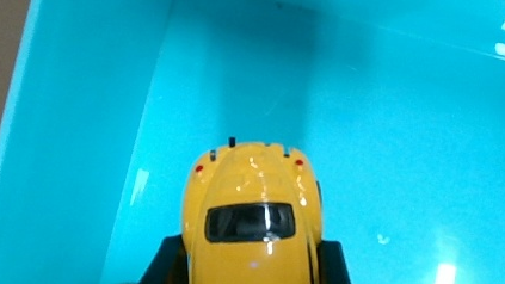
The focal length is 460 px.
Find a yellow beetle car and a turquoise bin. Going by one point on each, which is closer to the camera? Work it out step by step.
Yellow beetle car: pixel (252, 257), depth ~ 13.3 cm
Turquoise bin: pixel (80, 60), depth ~ 20.8 cm
Compare the depths: 13.3 < 20.8
Closer to the camera: yellow beetle car
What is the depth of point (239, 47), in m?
0.266
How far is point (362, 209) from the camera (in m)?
0.255
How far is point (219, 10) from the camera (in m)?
0.268
